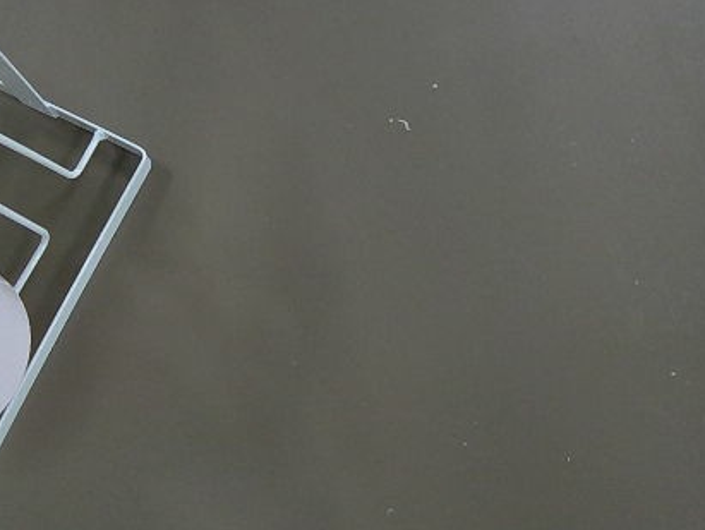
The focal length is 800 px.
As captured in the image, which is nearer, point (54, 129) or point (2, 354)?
point (2, 354)

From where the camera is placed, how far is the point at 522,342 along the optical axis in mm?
389

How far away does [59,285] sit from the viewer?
1.230 feet

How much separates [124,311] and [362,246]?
119 mm

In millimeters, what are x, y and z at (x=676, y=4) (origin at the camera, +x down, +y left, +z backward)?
(-137, -169, -423)

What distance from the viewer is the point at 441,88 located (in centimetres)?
40.7

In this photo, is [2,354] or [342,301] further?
[342,301]

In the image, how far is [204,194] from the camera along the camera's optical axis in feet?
1.28

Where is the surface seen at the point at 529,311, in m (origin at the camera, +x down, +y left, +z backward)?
(0.022, -0.085, -0.391)

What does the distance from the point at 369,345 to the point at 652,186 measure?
0.534ft

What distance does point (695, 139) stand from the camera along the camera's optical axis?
0.41 m

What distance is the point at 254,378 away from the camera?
37.6 cm

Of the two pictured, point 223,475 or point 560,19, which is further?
point 560,19

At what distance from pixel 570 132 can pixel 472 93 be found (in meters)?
0.05

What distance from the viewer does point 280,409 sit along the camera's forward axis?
37.5cm

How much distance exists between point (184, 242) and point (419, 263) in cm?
11.5

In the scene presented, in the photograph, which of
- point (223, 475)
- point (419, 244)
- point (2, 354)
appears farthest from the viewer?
point (419, 244)

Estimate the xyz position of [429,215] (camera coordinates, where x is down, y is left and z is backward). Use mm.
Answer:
(-25, -38, -396)

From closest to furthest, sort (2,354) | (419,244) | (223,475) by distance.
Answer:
(2,354)
(223,475)
(419,244)

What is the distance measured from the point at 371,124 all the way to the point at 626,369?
171mm

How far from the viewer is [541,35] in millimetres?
415

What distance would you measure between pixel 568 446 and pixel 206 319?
0.589 ft

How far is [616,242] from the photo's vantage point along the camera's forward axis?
0.40m
